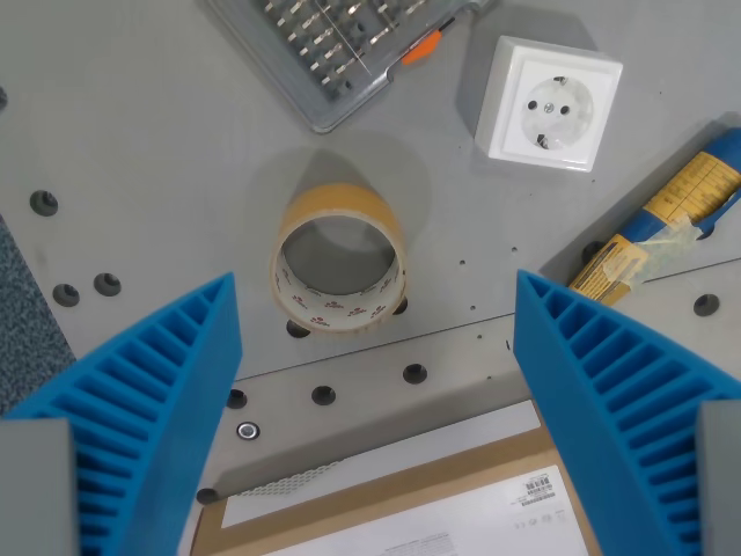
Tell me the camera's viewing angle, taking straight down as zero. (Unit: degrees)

26

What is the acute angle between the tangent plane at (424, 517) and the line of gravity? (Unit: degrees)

82

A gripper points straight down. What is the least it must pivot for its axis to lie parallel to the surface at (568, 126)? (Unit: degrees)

36

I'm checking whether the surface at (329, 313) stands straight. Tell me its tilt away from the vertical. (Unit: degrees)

2

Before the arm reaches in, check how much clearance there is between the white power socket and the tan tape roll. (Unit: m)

0.066

